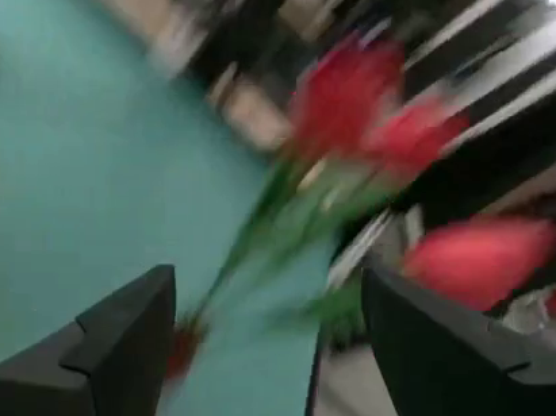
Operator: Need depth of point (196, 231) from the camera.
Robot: 22.2 in
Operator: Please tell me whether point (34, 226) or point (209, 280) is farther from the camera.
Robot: point (209, 280)
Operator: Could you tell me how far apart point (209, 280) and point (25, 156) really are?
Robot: 9.9 in
